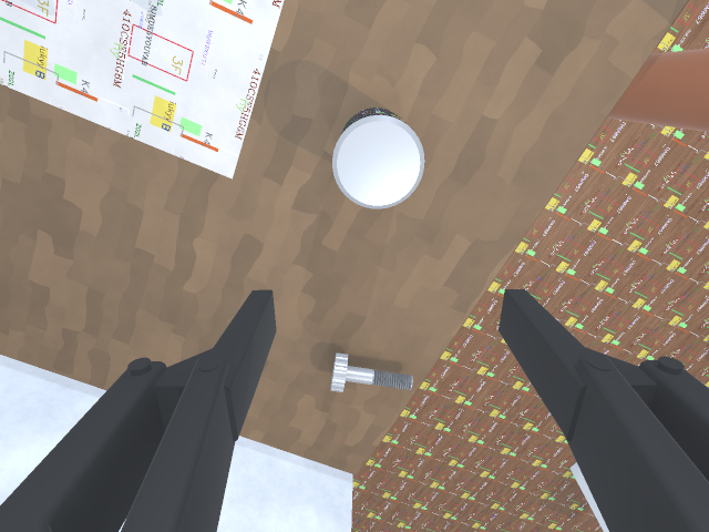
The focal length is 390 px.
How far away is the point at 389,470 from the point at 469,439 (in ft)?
1.196

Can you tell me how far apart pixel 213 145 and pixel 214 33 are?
10.4 cm

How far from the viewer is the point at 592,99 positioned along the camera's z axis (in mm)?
387

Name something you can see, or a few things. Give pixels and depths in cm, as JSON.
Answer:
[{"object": "bolt", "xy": [365, 376], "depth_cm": 50.0}, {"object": "can", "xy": [378, 159], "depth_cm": 30.8}]

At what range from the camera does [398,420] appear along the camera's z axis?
153.2cm

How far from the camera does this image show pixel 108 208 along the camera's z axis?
1.466ft

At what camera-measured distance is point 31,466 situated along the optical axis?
483mm

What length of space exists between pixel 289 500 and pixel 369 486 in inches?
50.04

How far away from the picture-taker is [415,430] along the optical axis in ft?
5.092

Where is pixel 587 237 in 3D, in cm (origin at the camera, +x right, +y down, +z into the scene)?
(71.2, -8.6, 119.7)

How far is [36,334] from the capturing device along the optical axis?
20.59 inches

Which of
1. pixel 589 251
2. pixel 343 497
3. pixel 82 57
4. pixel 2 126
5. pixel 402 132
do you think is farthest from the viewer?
pixel 589 251

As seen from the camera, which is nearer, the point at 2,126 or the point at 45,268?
the point at 2,126

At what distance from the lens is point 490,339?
1.362m

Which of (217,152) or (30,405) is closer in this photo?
(217,152)

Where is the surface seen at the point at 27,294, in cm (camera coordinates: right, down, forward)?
(-41.5, 3.6, 49.7)

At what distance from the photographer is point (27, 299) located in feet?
1.643

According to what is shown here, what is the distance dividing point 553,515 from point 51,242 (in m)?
2.126
